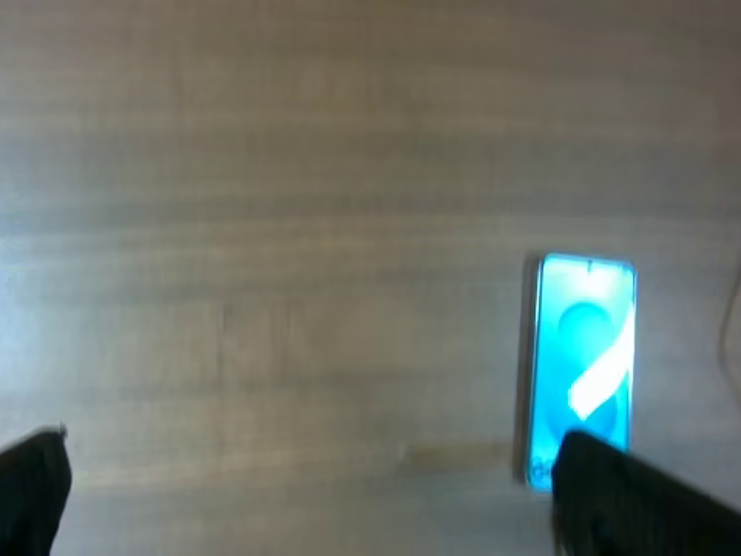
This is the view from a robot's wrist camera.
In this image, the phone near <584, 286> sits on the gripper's right.
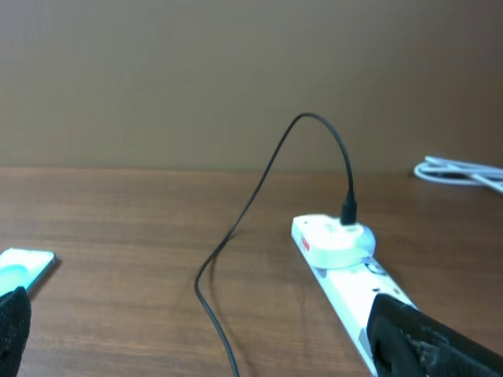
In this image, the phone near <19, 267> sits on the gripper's left.
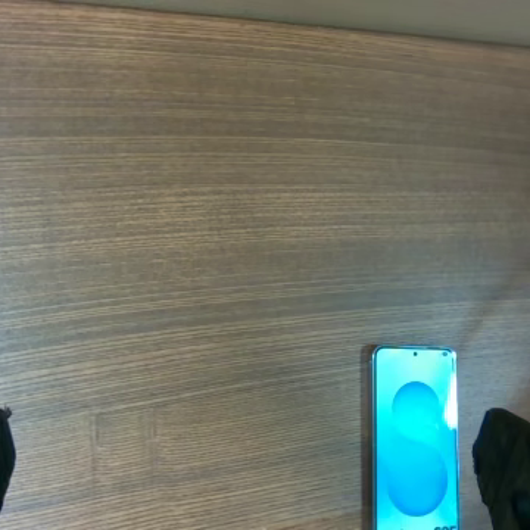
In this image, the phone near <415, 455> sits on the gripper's right.
